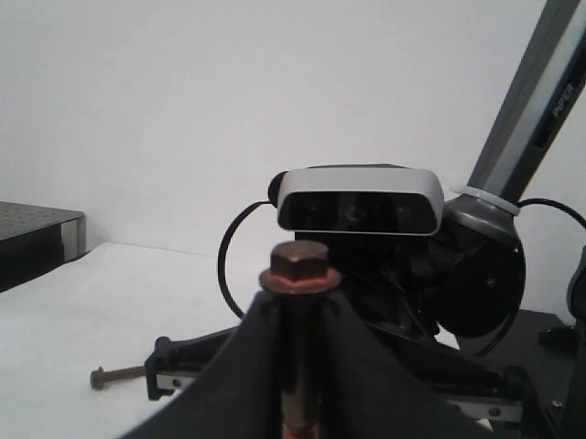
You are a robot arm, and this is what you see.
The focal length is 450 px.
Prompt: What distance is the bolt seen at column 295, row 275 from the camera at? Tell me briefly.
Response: Roughly 9.9 cm from the viewpoint.

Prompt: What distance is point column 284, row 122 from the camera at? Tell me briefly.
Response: Roughly 75.1 cm from the viewpoint.

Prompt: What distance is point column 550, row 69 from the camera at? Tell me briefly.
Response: Roughly 31.9 cm from the viewpoint.

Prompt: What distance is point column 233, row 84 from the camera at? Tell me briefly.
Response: Roughly 75.3 cm from the viewpoint.

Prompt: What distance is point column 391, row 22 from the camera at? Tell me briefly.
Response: Roughly 68.9 cm from the viewpoint.

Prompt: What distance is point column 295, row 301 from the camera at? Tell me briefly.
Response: Roughly 9.8 cm from the viewpoint.

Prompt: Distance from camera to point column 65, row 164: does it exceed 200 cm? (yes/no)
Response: no

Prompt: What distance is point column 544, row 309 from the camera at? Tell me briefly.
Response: 73.1 cm or so.

